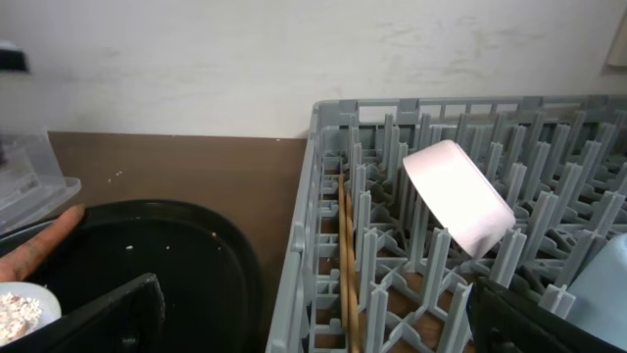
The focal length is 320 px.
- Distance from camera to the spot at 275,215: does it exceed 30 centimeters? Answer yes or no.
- Yes
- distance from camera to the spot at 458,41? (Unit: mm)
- 522 millimeters
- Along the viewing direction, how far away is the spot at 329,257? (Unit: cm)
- 33.7 centimeters
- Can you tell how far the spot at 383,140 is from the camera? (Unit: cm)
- 51.8 centimeters
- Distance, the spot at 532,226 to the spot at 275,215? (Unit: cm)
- 28.8 centimeters
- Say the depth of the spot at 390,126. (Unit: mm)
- 517 millimeters
